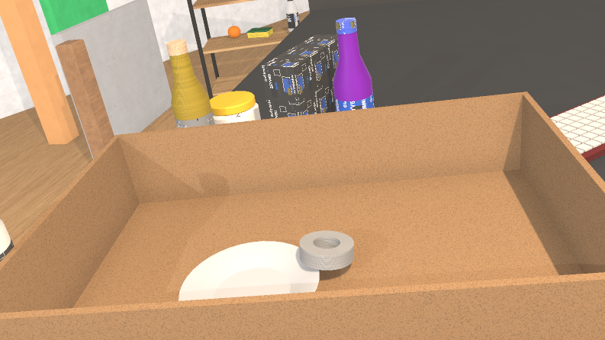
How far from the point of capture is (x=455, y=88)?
1.15m

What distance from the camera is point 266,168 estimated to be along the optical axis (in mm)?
838

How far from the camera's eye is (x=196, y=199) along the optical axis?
869mm

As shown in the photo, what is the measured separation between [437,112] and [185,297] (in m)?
0.42

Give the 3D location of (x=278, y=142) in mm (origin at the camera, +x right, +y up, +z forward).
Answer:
(-35, 40, 817)

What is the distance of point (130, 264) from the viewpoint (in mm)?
735

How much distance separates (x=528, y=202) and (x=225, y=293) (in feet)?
1.34

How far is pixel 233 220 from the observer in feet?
2.61

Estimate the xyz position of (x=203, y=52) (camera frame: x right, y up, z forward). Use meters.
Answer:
(-0.458, 0.544, 2.559)

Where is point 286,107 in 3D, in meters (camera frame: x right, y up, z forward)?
(-0.024, 0.095, 0.844)

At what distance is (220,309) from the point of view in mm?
457

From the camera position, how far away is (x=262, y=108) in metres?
1.20

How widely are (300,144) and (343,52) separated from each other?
15.2 cm

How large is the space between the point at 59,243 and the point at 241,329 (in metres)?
0.30

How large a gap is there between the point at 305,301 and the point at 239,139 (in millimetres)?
413

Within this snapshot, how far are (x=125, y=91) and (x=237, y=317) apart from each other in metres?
2.54

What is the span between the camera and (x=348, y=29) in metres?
0.80

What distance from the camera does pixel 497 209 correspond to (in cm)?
72.7
